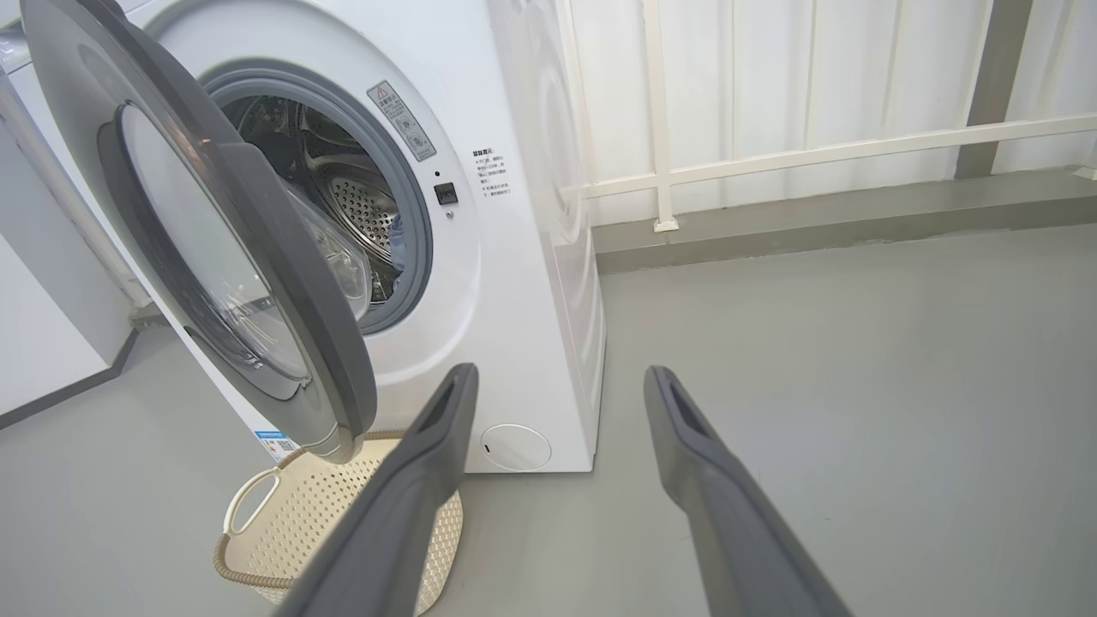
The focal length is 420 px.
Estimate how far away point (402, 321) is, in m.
0.550
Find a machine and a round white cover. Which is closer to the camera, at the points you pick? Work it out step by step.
Machine: pixel (532, 170), depth ≈ 43.6 cm
Round white cover: pixel (515, 446), depth ≈ 60.7 cm
Compare the depths: 43.6 < 60.7
Answer: machine
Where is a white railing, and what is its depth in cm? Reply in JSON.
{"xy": [772, 154], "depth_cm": 112.7}
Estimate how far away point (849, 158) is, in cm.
108.8
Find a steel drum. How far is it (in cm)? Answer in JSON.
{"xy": [360, 205], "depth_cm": 79.9}
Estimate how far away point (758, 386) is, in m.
0.730
